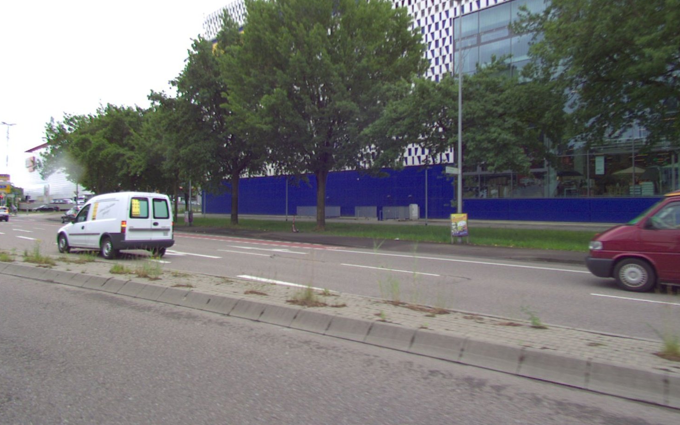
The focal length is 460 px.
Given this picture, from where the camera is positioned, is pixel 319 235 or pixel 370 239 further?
pixel 319 235

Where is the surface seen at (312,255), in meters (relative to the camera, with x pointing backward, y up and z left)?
(-15.54, -1.40, 0.92)

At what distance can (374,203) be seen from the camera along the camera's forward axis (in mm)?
45049

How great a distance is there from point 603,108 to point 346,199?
3094 centimetres

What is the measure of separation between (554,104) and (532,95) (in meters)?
1.24

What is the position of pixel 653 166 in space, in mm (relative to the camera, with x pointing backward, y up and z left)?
(-39069, 3733, -26151)

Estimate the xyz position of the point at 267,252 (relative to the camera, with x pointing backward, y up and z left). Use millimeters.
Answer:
(-16540, -1387, 2605)

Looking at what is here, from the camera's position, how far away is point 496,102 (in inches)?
829

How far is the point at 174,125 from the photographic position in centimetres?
3375

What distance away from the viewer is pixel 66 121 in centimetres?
5666

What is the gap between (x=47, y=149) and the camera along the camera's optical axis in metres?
55.9

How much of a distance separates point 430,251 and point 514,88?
8217 mm

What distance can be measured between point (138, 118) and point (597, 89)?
133 feet

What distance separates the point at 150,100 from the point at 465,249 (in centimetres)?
2716

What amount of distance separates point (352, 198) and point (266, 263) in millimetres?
35148

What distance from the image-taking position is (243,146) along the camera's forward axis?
33832 millimetres

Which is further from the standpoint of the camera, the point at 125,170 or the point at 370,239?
the point at 125,170

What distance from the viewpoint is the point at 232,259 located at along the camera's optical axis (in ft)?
42.2

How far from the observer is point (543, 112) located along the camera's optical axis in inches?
878

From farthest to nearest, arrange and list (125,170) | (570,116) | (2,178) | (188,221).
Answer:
(2,178)
(125,170)
(570,116)
(188,221)

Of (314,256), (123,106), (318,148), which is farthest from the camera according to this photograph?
(123,106)

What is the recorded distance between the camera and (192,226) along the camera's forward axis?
1226 centimetres
